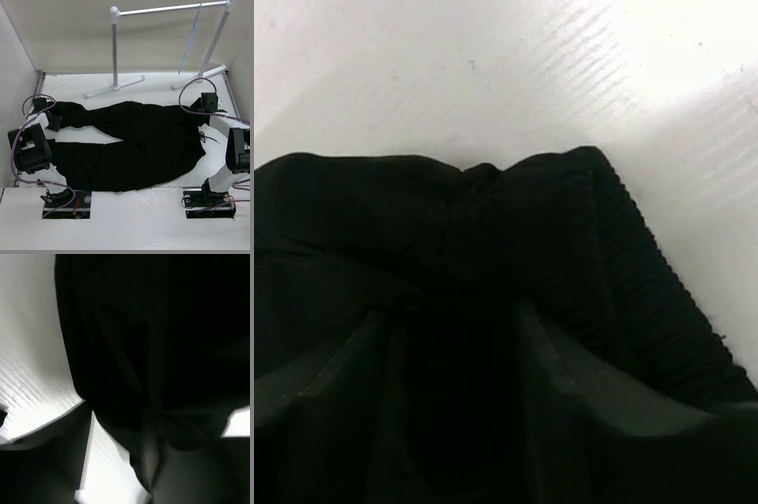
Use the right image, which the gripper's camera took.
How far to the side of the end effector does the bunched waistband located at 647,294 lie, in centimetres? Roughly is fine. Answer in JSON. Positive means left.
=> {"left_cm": -5}
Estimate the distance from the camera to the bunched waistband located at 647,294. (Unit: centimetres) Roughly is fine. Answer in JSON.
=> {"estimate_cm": 15}
